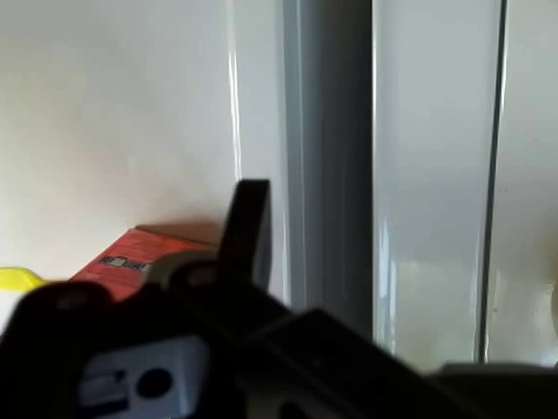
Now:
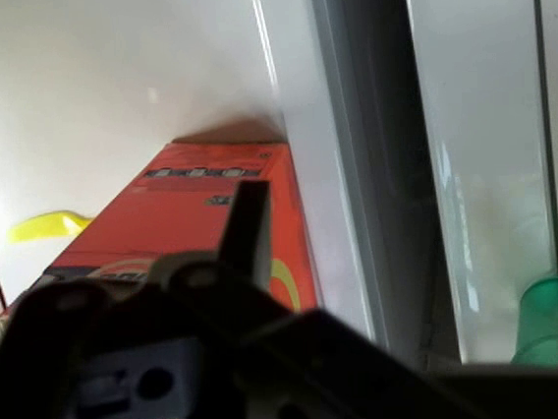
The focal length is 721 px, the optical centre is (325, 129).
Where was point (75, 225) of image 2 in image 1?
[31, 283]
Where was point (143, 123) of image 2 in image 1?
[111, 206]
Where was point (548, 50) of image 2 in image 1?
[495, 218]
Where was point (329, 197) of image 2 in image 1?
hidden
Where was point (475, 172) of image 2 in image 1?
[412, 313]
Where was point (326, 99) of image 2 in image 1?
[284, 219]
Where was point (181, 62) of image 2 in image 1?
[156, 158]
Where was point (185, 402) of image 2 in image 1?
on the gripper
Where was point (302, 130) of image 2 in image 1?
hidden
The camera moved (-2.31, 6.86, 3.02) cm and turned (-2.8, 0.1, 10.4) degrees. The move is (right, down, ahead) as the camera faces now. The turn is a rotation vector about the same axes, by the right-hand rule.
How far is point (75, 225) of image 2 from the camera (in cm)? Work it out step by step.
In image 1: (31, 283)
Lens distortion: small
With the camera's turn undone = (31, 283) rotated by (2.8, -0.1, -10.4) degrees = (62, 297)
Disparity in y = 297 − 225 = 72 px
Pixels from centre = 297 − 129 = 168 px
Depth = (focal length × move down − pixels from centre × move ahead) ÷ disparity = (721 × 6.86 − 168 × 3.02) ÷ 72 = (4946.06 − 507.36) ÷ 72 = 4438.7 ÷ 72 = 61.6 cm
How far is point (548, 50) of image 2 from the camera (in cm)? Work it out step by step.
In image 1: (495, 218)
Lens distortion: small
With the camera's turn undone = (495, 218) rotated by (2.8, -0.1, -10.4) degrees = (503, 151)
Disparity in y = 151 − 50 = 101 px
Pixels from centre = 151 − 129 = 22 px
Depth = (focal length × move down − pixels from centre × move ahead) ÷ disparity = (721 × 6.86 − 22 × 3.02) ÷ 101 = (4946.06 − 66.44) ÷ 101 = 4879.62 ÷ 101 = 48.3 cm
